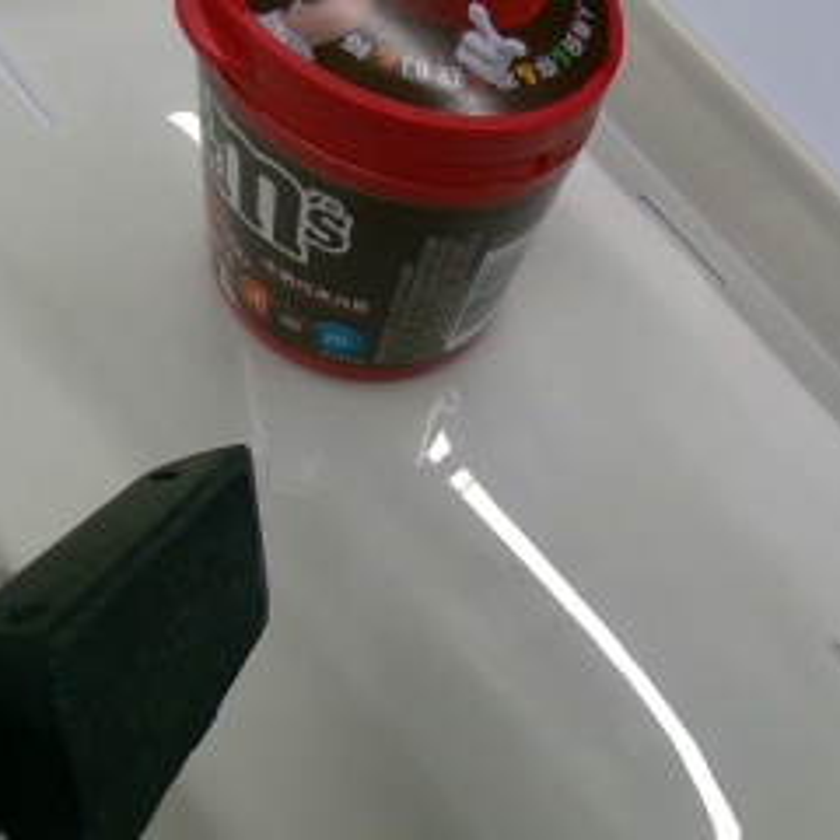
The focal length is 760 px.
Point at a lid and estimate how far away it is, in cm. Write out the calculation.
Pixel: (449, 85)
Edge pixels: (236, 89), (603, 89)
Size in the image = 603 - 236 = 367 px
Actual size ≈ 5.3 cm
Depth = focal length · actual size / size in the image = 760 · 5.3 / 367 = 11.0 cm
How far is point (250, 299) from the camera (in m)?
0.15
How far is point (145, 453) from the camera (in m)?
0.15
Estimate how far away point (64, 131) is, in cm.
16.7
